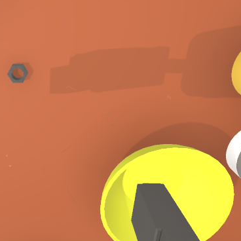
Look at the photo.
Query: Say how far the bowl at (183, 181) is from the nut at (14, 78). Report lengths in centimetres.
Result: 17
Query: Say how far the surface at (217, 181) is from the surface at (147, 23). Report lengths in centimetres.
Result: 13
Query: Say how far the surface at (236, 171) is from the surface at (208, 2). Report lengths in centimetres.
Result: 13
